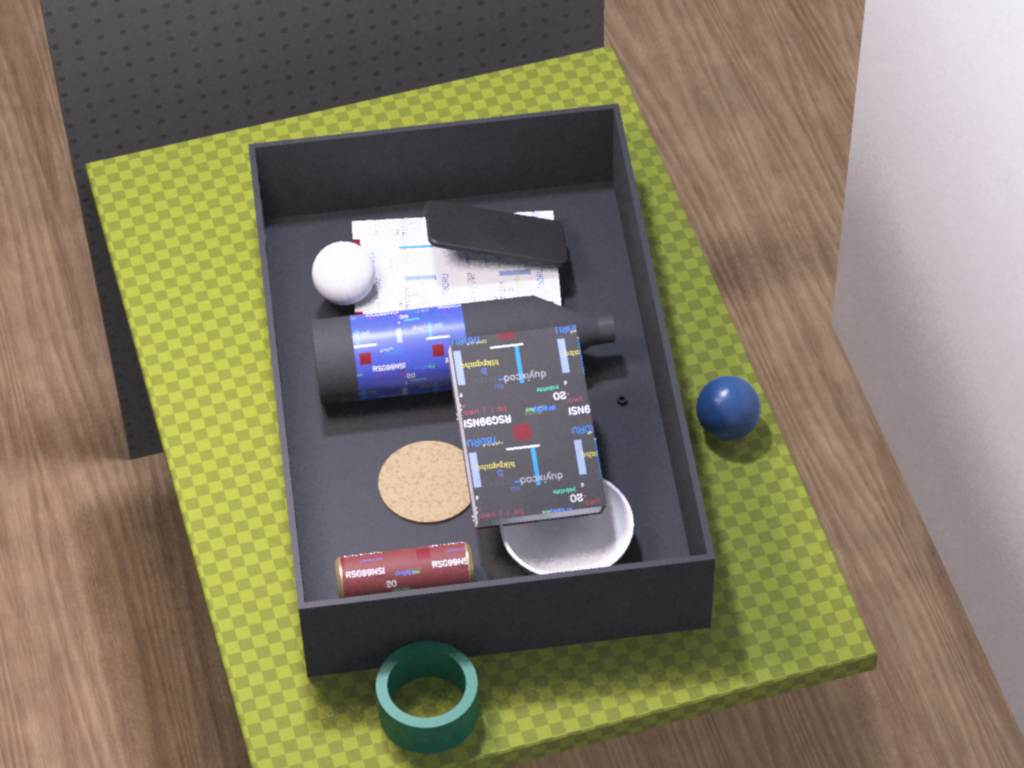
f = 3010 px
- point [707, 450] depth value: 3.10 m
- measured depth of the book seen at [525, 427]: 2.99 m
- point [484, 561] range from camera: 3.02 m
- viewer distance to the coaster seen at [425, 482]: 3.08 m
